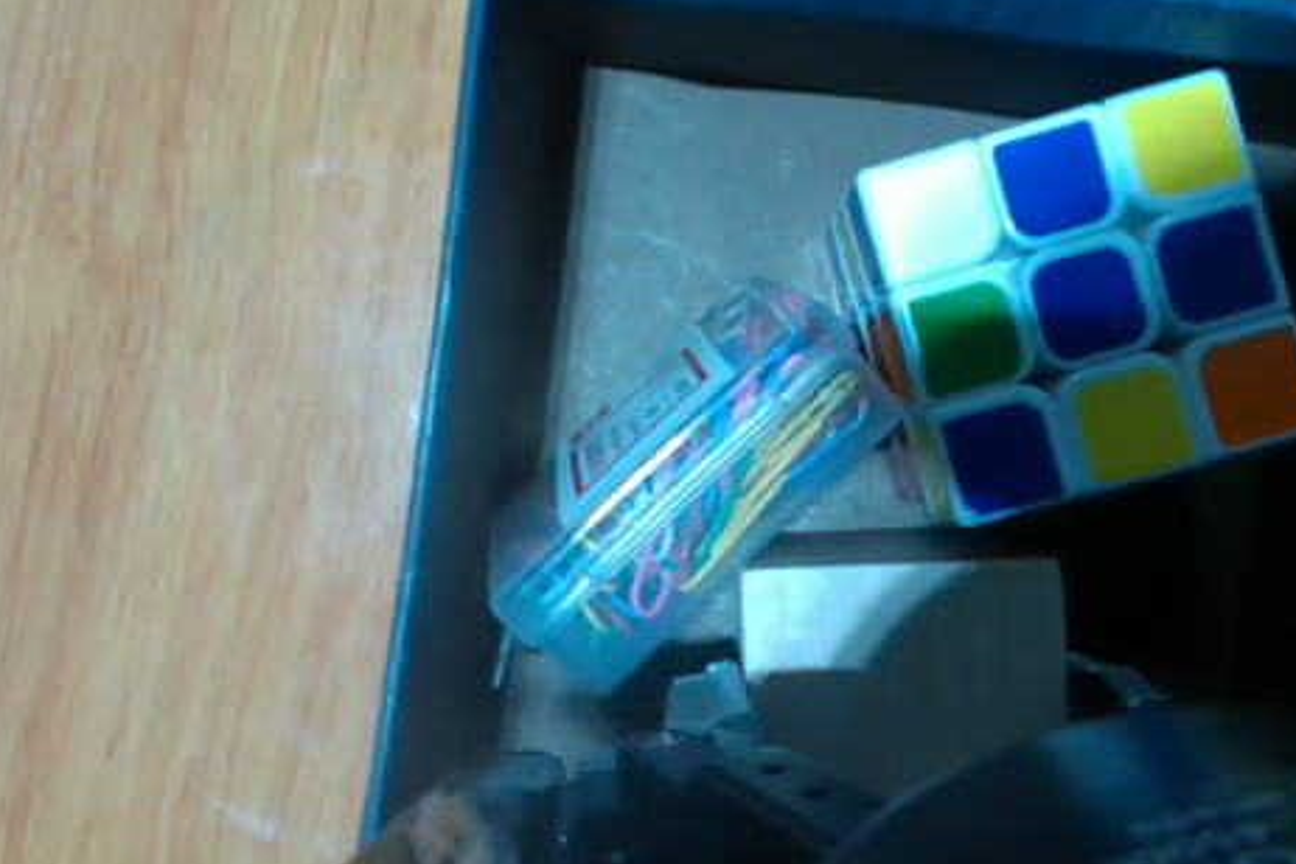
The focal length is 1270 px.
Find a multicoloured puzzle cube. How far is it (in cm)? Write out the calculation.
Position in the image: (1058, 281)
Opposite edges: (1016, 128), (1119, 487)
Span in pixels = √((1119 - 1016)² + (487 - 128)²) = 373 px
Real span ≈ 5.4 cm
Depth = focal length × real span / span in pixels = 1270 × 5.4 / 373 = 18.4 cm
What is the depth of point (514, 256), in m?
0.215
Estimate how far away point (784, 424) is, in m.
0.195
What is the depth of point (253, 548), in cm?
24.8
